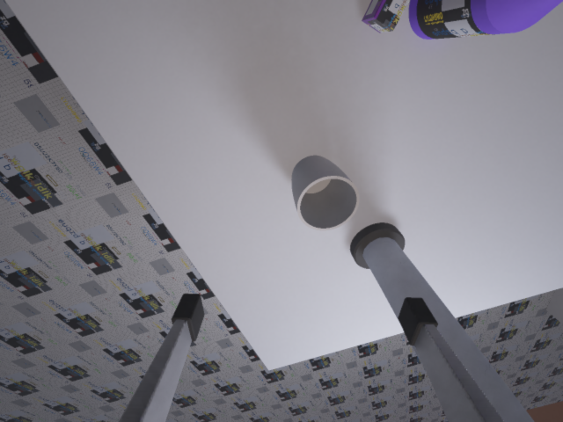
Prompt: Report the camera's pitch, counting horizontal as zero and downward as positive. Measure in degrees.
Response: 57

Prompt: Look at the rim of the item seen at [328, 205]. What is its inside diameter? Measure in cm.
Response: 6.6

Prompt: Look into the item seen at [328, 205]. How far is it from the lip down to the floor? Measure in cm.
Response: 7.9

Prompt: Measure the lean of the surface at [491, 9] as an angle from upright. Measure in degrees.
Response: 32

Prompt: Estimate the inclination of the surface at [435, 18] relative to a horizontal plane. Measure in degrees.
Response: 90

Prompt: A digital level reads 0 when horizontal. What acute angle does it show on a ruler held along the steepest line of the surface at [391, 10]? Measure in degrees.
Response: 0

